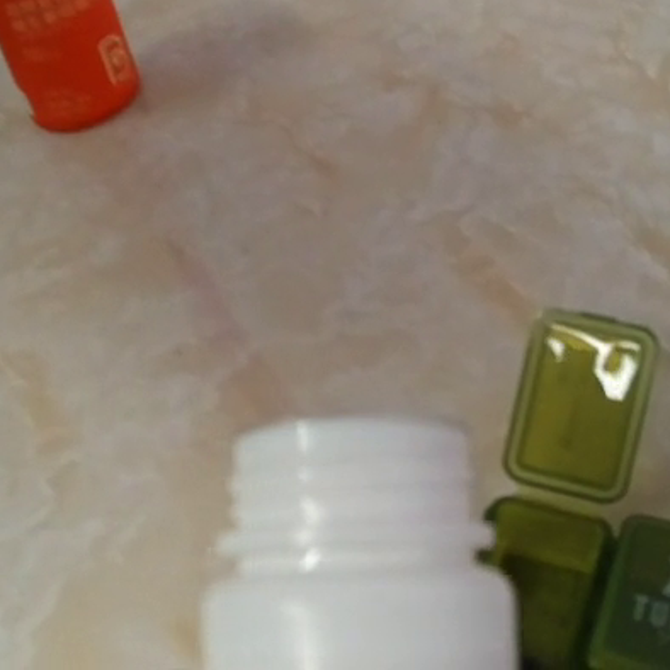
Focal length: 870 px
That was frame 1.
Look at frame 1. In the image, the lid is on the right.
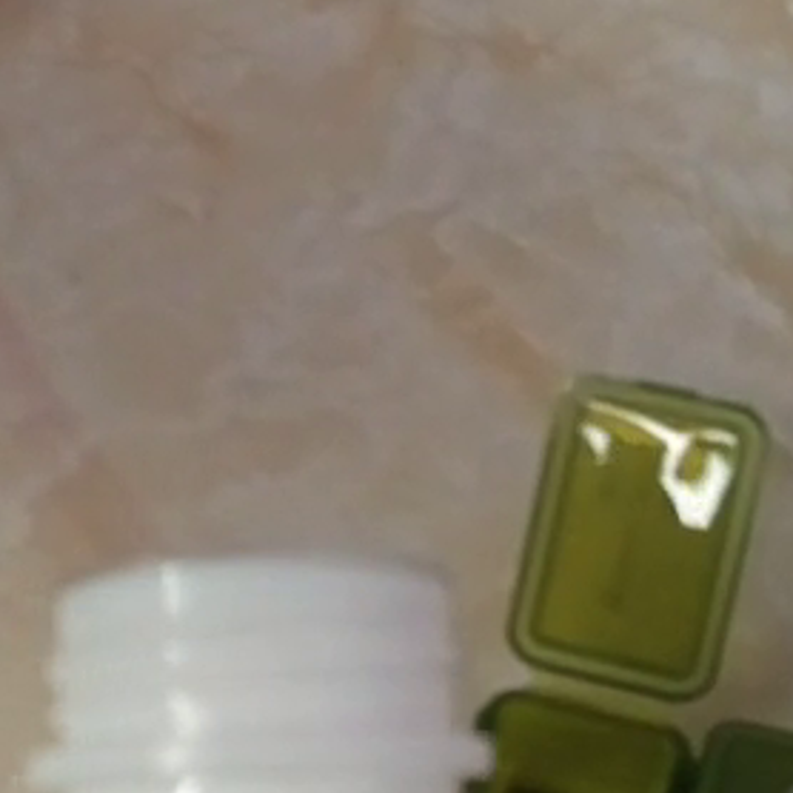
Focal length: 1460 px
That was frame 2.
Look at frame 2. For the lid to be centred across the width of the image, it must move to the left.
